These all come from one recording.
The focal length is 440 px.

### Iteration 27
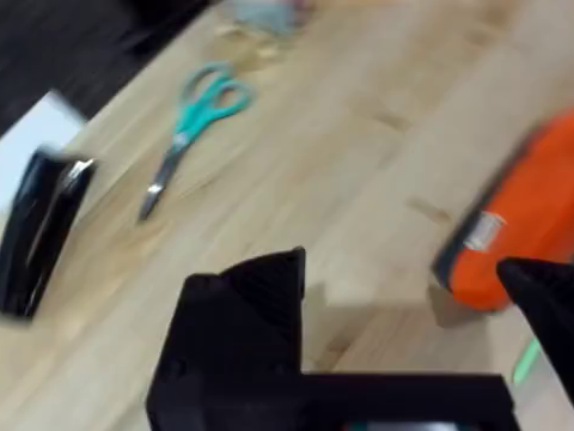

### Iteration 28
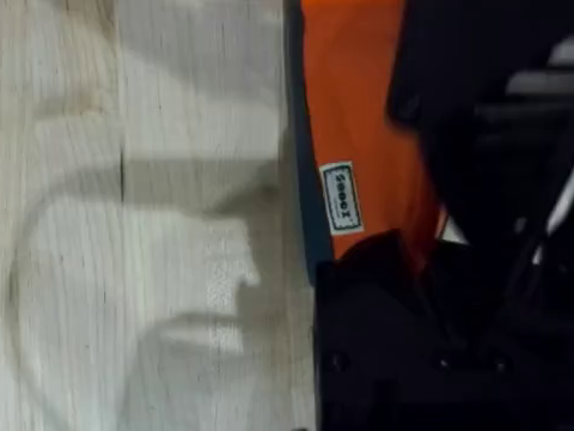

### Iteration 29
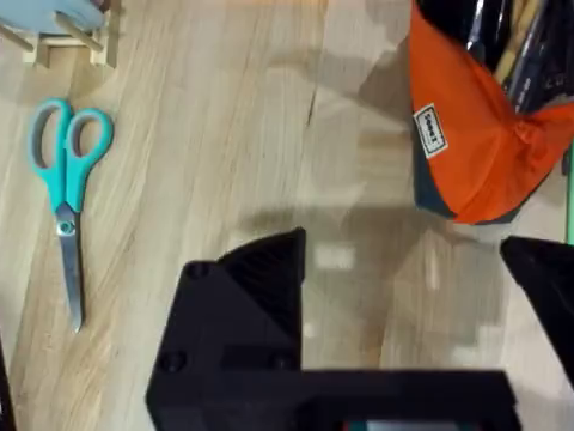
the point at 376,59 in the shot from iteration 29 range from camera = 15 inches

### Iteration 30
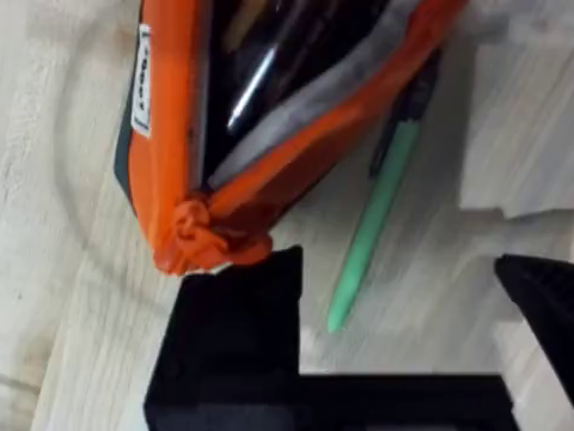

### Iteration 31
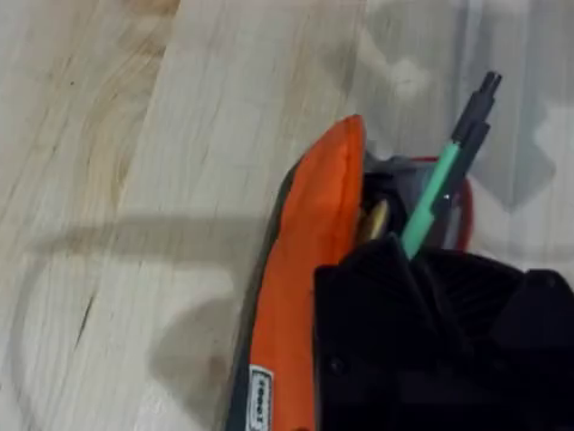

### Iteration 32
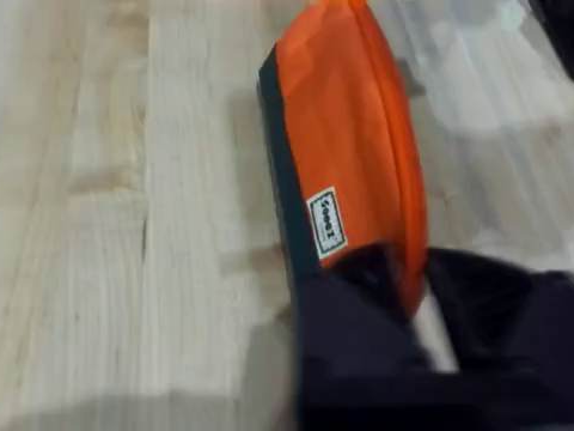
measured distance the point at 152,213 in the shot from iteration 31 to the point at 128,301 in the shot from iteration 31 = 2 inches
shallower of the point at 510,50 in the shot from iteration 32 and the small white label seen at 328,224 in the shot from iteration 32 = the small white label seen at 328,224 in the shot from iteration 32
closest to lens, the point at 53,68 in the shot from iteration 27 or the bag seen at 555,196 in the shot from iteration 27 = the bag seen at 555,196 in the shot from iteration 27
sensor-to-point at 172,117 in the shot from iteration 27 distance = 20 inches
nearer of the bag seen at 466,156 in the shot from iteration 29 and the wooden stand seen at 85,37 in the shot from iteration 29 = the bag
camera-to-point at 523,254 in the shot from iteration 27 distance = 14 inches
